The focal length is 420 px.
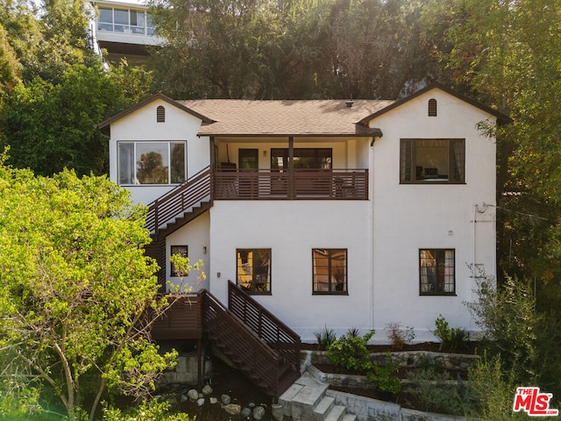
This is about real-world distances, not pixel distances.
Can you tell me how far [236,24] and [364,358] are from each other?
69.7ft

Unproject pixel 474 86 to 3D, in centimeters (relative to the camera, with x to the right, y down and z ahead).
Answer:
(687, -439, 1470)

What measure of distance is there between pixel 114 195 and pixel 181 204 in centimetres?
391

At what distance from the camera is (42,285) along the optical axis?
703 centimetres

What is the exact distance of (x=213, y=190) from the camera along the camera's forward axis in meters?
13.8

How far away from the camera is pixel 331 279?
45.6ft

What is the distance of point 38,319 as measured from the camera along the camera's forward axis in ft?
22.9

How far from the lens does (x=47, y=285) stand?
736 cm

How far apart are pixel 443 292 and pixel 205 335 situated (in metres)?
7.90

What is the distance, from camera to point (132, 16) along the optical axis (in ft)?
136

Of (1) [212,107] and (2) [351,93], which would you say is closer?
(1) [212,107]

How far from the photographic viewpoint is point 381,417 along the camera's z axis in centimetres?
1098

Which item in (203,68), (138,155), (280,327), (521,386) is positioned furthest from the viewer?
(203,68)

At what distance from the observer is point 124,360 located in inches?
308

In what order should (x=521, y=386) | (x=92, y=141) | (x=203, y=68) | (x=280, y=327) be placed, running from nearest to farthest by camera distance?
(x=521, y=386) → (x=280, y=327) → (x=92, y=141) → (x=203, y=68)

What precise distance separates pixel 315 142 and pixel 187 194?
5380mm

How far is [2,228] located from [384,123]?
36.7ft

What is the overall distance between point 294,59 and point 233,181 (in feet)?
51.1

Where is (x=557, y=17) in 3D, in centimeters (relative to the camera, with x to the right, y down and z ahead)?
(754, -525, 1132)

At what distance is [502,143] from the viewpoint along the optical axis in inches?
644

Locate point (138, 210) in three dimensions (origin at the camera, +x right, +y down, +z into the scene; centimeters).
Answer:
(-342, 1, 998)

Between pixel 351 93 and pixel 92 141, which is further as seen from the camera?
pixel 351 93

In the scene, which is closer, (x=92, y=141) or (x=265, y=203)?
(x=265, y=203)
